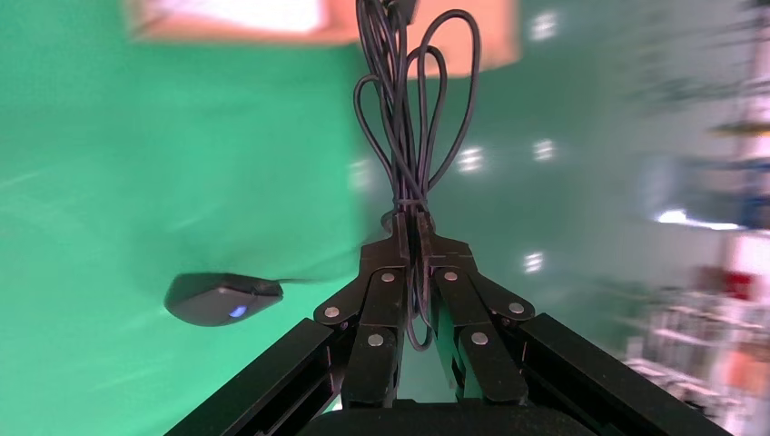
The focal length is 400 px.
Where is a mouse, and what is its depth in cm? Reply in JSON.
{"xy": [222, 299], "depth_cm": 35.7}
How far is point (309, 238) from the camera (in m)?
0.431
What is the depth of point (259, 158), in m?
0.378
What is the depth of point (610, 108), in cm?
97.2
